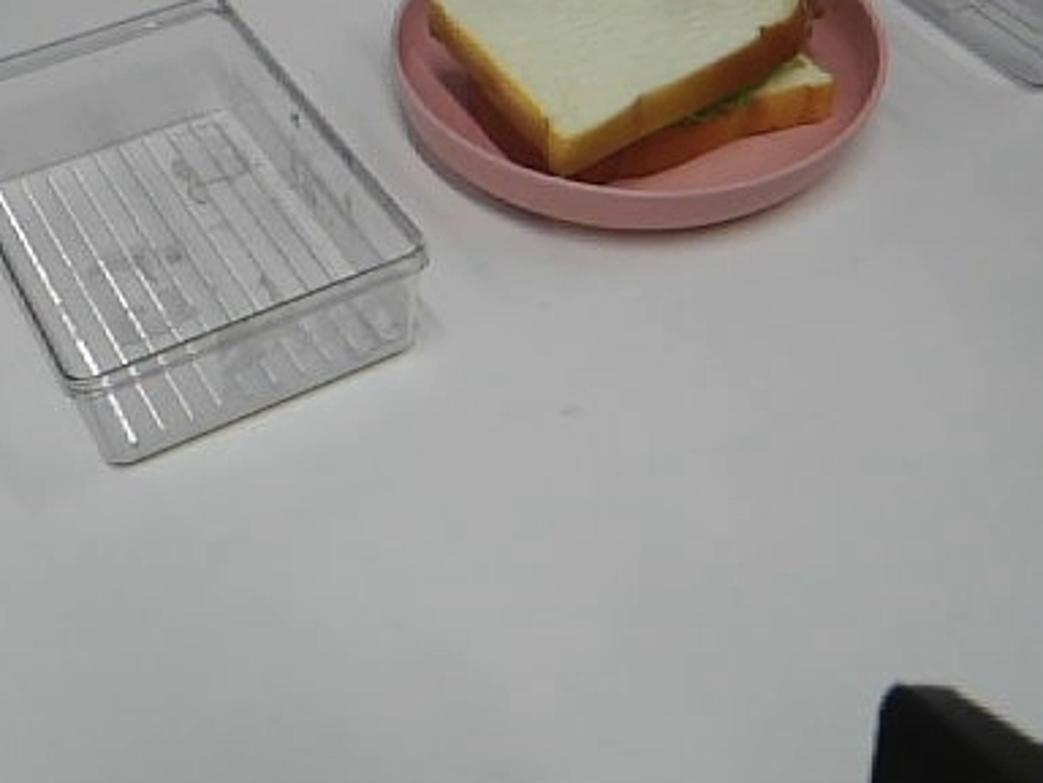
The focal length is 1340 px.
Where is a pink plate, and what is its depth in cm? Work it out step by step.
Location: (753, 172)
Endpoints: (397, 69), (884, 69)
Apparent size = 884 - 397 = 487 px
True size ~ 20.4 cm
Depth = focal length * true size / apparent size = 1340 * 20.4 / 487 = 56.1 cm
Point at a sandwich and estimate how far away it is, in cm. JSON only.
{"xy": [645, 47], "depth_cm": 53.5}
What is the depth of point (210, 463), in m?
0.465
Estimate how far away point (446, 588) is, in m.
0.429
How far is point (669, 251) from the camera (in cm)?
53.1
